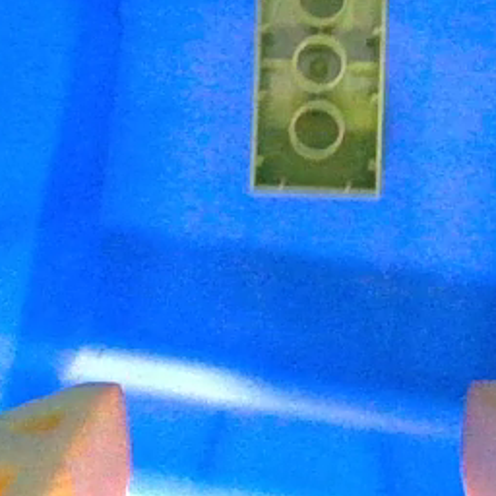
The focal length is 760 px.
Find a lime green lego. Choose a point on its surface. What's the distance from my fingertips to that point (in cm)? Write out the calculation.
Where the fingertips would meet: at (295, 421), depth ≈ 9.3 cm
Lime green lego: at (316, 142), depth ≈ 19.0 cm
Ahead = object depth − fingertip depth = 19.0 − 9.3 = 9.7 cm
Right of the fingertips ≈ 0.7 cm
Down from the fingertips ≈ -3.4 cm
Straight-line distance = √(ahead² + right² + down²) = √(9.7² + 0.7² + (-3.4)²) = 10.3 cm
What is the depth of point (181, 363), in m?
0.211
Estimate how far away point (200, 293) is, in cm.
20.8
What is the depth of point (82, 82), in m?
0.183
